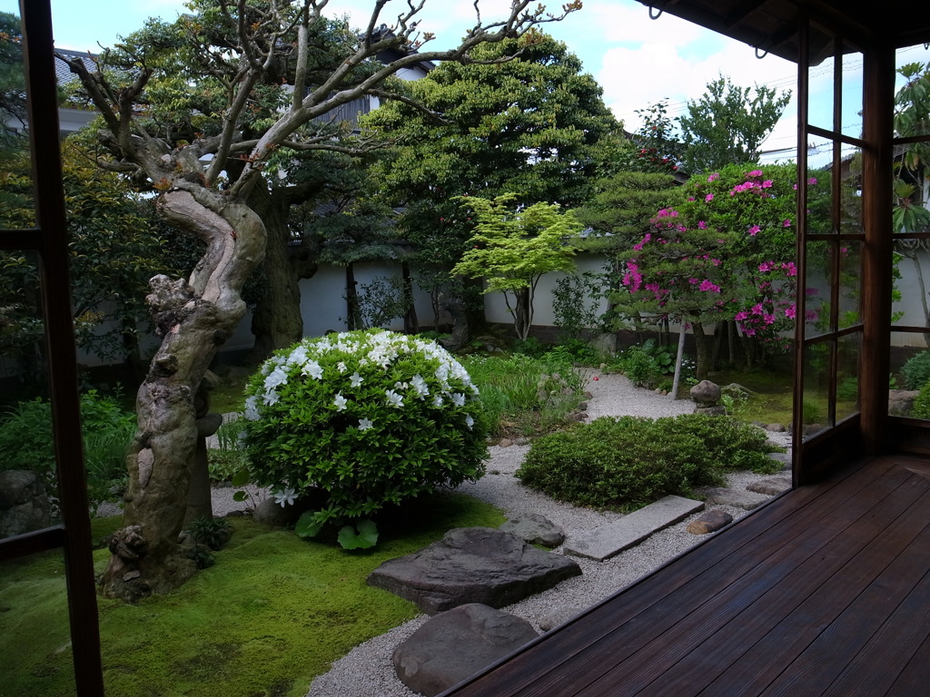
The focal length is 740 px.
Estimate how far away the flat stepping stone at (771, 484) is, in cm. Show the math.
Edge pixels: (746, 489), (790, 480)
Real size ≈ 27.1 cm
Size in the image = √((790 − 746)² + (489 − 480)²) = 45 px
Distance = focal length × real size / size in the image = 740 × 27.1 / 45 = 445.6 cm
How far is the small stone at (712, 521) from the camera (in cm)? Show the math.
Edge pixels: (688, 532), (728, 512)
Real size ≈ 22.7 cm
Size in the image = √((728 − 688)² + (532 − 512)²) = 45 px
Distance = focal length × real size / size in the image = 740 × 22.7 / 45 = 373.3 cm
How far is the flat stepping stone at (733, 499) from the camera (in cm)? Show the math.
Edge pixels: (705, 492), (763, 503)
Real size ≈ 33.1 cm
Size in the image = √((763 − 705)² + (503 − 492)²) = 59 px
Distance = focal length × real size / size in the image = 740 × 33.1 / 59 = 415.2 cm
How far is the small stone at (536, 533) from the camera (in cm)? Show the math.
Edge pixels: (511, 518), (563, 543)
Real size ≈ 29.4 cm
Size in the image = √((563 − 511)² + (543 − 518)²) = 58 px
Distance = focal length × real size / size in the image = 740 × 29.4 / 58 = 375.1 cm
